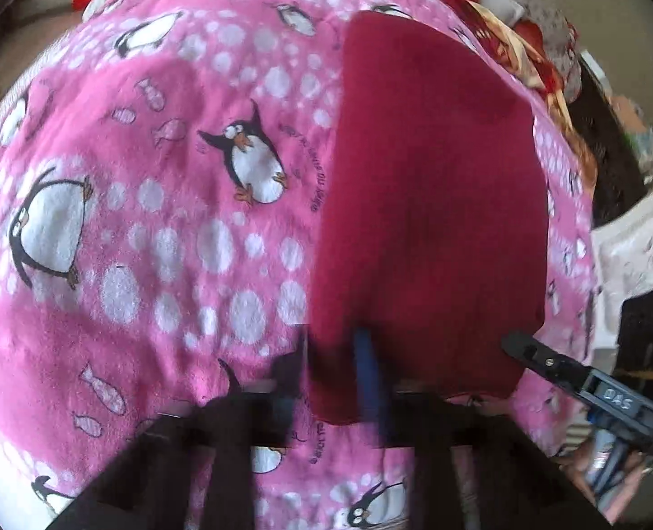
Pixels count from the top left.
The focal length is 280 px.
The camera's distance to the dark red garment at (430, 208) comes out to 15.5 cm.
Straight-line distance, the pink penguin blanket at (155, 226) to the dark red garment at (430, 208): 14.6 cm.
The depth at the pink penguin blanket at (155, 226) is 10.4 cm.
Between the spot at pixel (230, 411) and the spot at pixel (249, 86), the one more in the foreground is the spot at pixel (230, 411).
